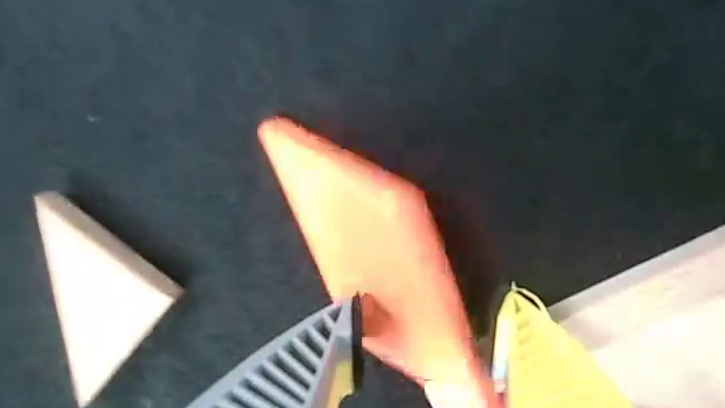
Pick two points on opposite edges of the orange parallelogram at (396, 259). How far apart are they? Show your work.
Actual size ≈ 2.6 cm
Opposite edges: (328, 291), (441, 239)
Size in pixels = sqrt((441 - 328)^2 + (291 - 239)^2) = 124 px
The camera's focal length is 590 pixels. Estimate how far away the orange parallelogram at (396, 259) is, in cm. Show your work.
Distance = focal length * actual size / size in pixels = 590 * 2.6 / 124 = 12.4 cm
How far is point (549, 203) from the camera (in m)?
0.120
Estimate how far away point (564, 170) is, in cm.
11.8
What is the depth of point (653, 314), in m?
0.124
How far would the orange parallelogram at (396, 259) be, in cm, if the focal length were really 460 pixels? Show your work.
Distance = focal length * actual size / size in pixels = 460 * 2.6 / 124 = 9.6 cm
